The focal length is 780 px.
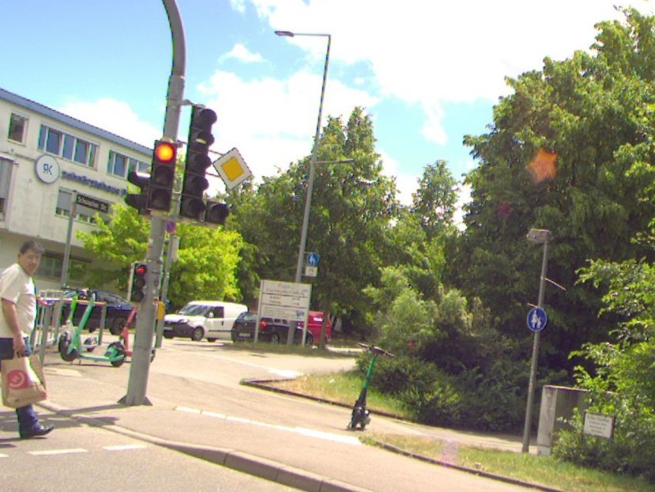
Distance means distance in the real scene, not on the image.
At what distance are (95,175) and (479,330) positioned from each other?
3107cm

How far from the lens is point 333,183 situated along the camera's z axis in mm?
26932

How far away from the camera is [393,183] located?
28.9m

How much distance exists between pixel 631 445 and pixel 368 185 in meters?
18.0

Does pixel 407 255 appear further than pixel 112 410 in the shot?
Yes

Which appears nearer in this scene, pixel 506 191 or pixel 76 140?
pixel 506 191

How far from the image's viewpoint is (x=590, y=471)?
1084 cm

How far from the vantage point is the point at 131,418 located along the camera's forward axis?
9.00 metres

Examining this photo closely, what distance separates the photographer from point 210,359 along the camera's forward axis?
19.4 metres

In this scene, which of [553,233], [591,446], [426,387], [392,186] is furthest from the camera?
[392,186]

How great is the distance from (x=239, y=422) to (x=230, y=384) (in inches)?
239

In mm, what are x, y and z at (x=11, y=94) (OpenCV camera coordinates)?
(-15530, -7170, 43770)

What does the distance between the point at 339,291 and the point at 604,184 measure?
30.7 ft

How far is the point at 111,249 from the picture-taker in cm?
4581

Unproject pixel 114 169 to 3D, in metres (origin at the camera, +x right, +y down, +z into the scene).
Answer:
(-12.22, -4.16, 49.76)

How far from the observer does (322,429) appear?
1096cm

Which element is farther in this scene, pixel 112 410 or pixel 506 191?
pixel 506 191

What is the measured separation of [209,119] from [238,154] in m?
0.70

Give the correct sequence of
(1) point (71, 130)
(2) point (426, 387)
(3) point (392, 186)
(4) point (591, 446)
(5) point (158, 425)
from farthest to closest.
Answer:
(1) point (71, 130) > (3) point (392, 186) > (2) point (426, 387) > (4) point (591, 446) > (5) point (158, 425)

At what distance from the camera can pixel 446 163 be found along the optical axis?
36236mm

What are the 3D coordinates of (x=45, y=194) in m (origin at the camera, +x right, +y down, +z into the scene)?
(-14.78, -2.50, 45.67)

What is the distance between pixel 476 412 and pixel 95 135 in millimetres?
35037

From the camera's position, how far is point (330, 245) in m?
28.4
